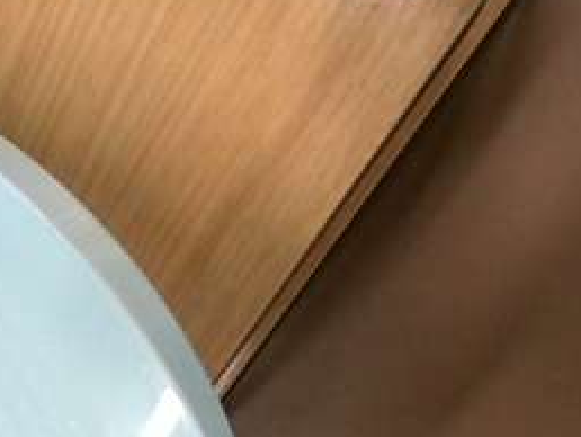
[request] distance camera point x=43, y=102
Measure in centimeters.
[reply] 20.2 centimeters
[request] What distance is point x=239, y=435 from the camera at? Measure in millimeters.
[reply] 399 millimeters
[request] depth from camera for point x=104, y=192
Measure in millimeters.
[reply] 204 millimeters
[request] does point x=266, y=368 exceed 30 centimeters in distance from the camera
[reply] yes
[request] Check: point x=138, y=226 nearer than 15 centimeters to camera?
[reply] no
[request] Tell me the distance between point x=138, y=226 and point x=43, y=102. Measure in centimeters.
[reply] 3.5 centimeters
